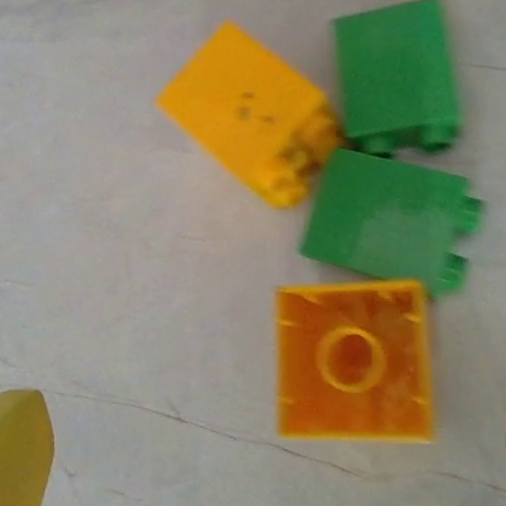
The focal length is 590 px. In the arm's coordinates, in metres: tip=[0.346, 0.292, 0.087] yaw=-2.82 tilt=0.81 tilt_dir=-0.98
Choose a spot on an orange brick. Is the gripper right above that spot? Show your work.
Orange brick: pixel (354, 359)
Where the gripper would land: (319, 411)
Error right in the image: about 0.007 m
Error up in the image: about 0.010 m
Image right, in the arm's axes = (cos(yaw), sin(yaw)) = (cos(-2.82), sin(-2.82)) = (-0.949, -0.316)
Image up, in the arm's axes = (-sin(yaw), cos(yaw)) = (0.316, -0.949)
Move = error right * image right + error up * image up = 0.007 * (-0.949, -0.316) + 0.010 * (0.316, -0.949) = (-0.003, -0.012) m
Target = tip + move = (0.346, 0.292) + (-0.003, -0.012) = (0.343, 0.280) m
Length of the move = sqrt((-0.003)^2 + (-0.012)^2) = 0.012 m
Lined up (within 0.02 m)? 0.012 < 0.02, so yes
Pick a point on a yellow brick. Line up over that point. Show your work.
Yellow brick: pixel (246, 131)
Where the gripper would land: (319, 411)
Error right in the image: about -0.018 m
Error up in the image: about 0.068 m
Image right, in the arm's axes = (cos(yaw), sin(yaw)) = (cos(-2.82), sin(-2.82)) = (-0.949, -0.316)
Image up, in the arm's axes = (-sin(yaw), cos(yaw)) = (0.316, -0.949)
Move = error right * image right + error up * image up = -0.018 * (-0.949, -0.316) + 0.068 * (0.316, -0.949) = (0.039, -0.059) m
Target = tip + move = (0.346, 0.292) + (0.039, -0.059) = (0.385, 0.233) m
Length of the move = sqrt(0.039^2 + (-0.059)^2) = 0.071 m
Lined up before moving (within 0.02 m)? 0.071 >= 0.02, so no
